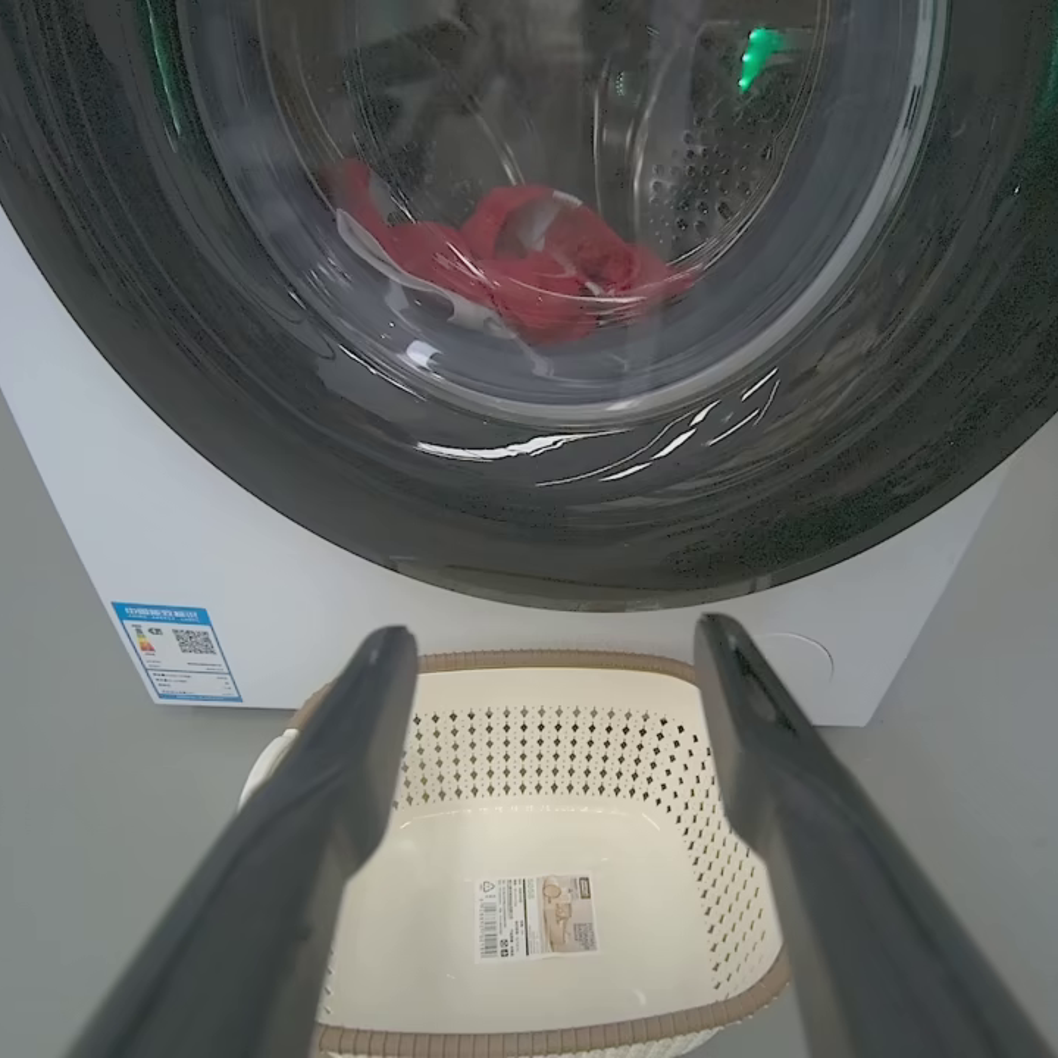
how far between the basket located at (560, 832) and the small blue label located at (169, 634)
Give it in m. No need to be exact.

Approximately 0.30 m

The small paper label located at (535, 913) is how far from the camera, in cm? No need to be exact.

Approximately 46 cm

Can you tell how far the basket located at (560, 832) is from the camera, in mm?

Approximately 502 mm

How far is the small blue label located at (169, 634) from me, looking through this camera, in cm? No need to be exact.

Approximately 49 cm

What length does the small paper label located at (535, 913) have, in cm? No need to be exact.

Approximately 8 cm

